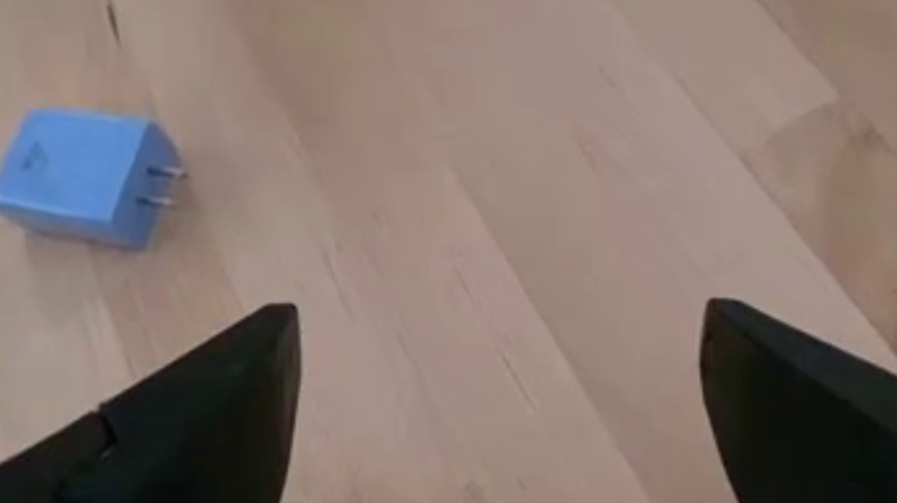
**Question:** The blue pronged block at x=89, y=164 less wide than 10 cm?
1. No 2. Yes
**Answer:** 2.

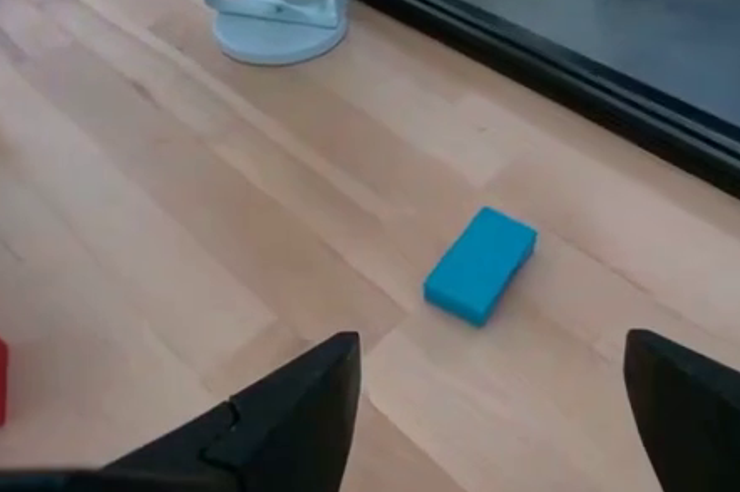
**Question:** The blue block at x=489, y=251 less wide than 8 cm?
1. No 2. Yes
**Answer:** 2.

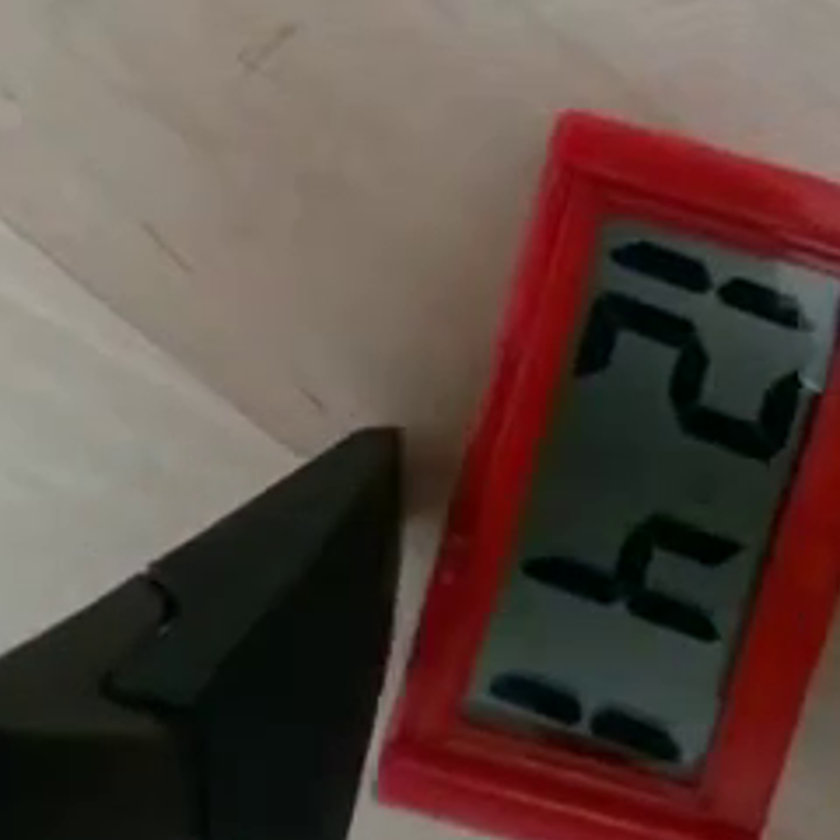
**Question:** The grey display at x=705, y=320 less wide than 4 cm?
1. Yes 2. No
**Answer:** 1.

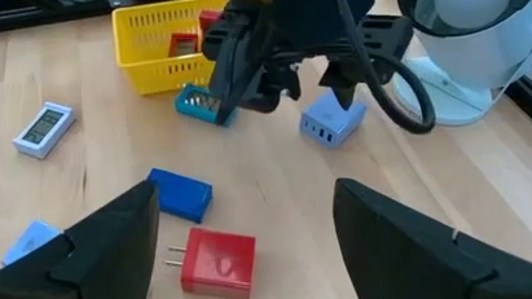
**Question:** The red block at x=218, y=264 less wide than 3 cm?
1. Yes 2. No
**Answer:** 2.

